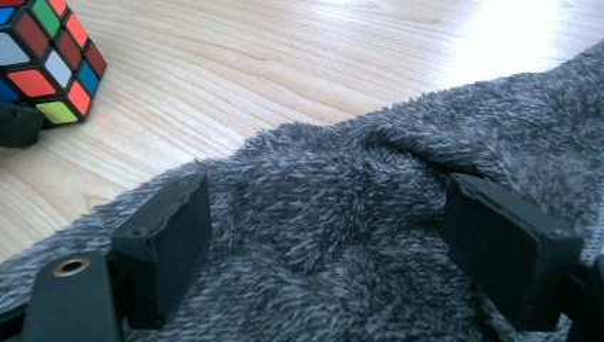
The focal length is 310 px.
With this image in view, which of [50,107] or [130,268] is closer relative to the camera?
[130,268]

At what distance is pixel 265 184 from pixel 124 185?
0.268 feet

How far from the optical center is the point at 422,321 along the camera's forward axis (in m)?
0.102

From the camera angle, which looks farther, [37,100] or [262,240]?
[37,100]

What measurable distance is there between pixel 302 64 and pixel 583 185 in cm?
15.4

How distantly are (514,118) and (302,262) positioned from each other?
10.8 centimetres

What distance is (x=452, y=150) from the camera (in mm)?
96

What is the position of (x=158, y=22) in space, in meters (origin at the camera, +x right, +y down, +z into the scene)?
(-0.109, -0.114, 0.235)

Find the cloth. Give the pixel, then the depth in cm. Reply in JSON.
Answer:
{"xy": [342, 177], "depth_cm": 11.6}

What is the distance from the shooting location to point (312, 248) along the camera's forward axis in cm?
11.5

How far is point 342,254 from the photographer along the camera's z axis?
0.117 meters

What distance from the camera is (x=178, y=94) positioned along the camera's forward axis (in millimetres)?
189

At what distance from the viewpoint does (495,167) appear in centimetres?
9.1

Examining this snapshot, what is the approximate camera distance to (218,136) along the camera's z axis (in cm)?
16.9

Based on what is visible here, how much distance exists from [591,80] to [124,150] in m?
0.229

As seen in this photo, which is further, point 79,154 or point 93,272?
point 79,154

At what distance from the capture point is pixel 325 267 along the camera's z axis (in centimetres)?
11.4

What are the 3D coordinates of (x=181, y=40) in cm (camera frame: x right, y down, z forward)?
(-8.5, -9.3, 22.0)

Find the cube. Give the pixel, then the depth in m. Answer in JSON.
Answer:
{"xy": [46, 60], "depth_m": 0.151}
